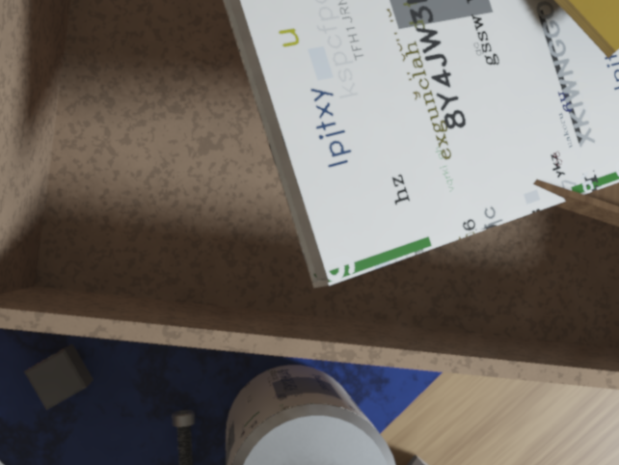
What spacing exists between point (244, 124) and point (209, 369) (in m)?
0.139

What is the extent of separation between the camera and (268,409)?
327mm

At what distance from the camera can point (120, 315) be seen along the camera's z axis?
0.310 meters

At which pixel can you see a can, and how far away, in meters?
(306, 455), 0.311 meters

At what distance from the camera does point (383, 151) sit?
28.5cm

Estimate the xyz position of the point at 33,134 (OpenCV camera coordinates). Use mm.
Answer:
(-135, -48, 364)

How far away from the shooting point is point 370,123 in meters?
0.285

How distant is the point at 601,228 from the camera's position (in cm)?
44.0

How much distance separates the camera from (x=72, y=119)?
40.6cm

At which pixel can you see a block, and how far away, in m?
[59,376], 0.384 m

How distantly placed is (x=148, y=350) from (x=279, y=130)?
18.9cm

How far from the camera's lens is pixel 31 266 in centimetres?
39.0

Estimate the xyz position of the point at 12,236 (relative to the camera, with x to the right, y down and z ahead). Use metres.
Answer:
(-0.140, 0.002, 0.349)

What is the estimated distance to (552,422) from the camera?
1.442ft

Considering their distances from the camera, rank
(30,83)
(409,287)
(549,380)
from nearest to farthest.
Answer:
(549,380) → (30,83) → (409,287)

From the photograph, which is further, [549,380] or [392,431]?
[392,431]

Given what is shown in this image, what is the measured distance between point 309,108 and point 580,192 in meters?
0.135

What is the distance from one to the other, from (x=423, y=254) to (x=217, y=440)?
0.518ft
